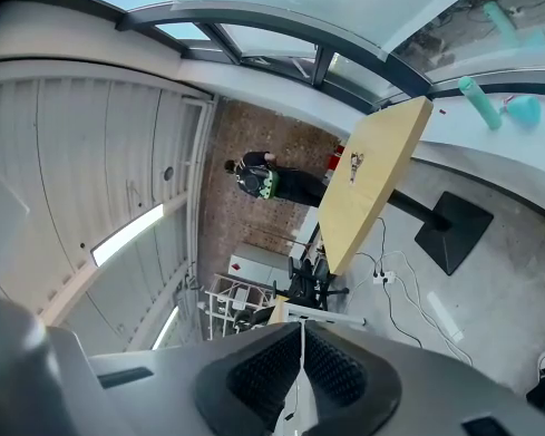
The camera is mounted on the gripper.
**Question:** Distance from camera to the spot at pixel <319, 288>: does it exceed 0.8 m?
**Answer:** yes

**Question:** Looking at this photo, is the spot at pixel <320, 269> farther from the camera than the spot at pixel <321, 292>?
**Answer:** yes

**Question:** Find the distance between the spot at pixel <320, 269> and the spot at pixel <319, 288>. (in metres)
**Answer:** approximately 0.44 m

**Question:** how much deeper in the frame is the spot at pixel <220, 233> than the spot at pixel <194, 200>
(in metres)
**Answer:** approximately 0.55 m

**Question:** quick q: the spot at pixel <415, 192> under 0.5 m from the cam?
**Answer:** no

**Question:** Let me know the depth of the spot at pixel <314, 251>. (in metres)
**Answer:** approximately 3.13 m

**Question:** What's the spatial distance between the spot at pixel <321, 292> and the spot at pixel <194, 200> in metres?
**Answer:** approximately 2.74 m

